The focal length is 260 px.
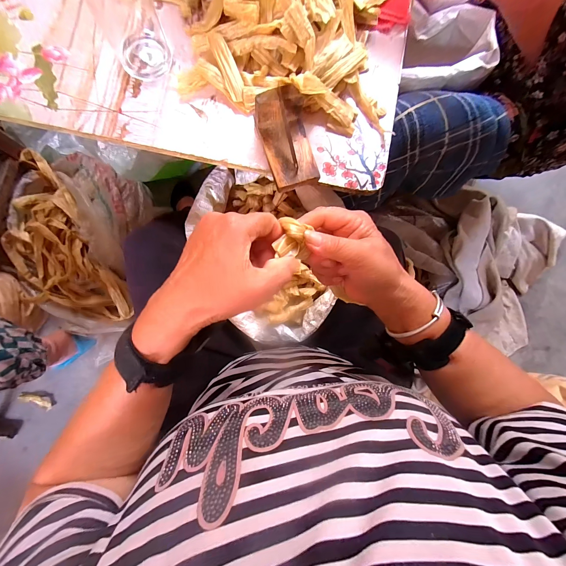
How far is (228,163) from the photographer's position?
1.190 feet

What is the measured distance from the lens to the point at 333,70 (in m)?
0.357

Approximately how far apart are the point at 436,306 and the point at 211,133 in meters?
0.361

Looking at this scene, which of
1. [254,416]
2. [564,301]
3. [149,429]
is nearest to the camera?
[254,416]

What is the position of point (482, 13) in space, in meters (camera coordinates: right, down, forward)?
(0.381, -0.515, 0.493)

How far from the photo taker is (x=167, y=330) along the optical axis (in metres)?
0.194

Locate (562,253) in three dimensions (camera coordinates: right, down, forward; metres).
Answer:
(0.921, -0.097, 0.851)

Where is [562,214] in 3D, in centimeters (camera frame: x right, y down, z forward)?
(95.2, -23.3, 88.1)

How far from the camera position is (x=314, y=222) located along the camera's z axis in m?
0.237

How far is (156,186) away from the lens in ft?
2.566

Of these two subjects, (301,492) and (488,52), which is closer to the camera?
(301,492)

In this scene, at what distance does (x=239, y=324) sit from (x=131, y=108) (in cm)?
34.1

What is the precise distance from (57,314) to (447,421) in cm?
89.9

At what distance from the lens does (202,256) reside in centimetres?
19.2

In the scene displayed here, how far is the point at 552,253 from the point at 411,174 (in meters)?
0.598

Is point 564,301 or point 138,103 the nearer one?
point 138,103

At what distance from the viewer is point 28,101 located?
343 mm

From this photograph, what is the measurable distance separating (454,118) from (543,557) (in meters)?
0.529

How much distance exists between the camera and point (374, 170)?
0.378 meters

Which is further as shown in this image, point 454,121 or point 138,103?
point 454,121

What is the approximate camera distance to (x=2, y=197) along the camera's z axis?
0.633m

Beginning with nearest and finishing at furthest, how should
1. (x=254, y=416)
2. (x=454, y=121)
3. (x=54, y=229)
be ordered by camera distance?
(x=254, y=416) → (x=454, y=121) → (x=54, y=229)

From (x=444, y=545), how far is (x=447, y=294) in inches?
28.12
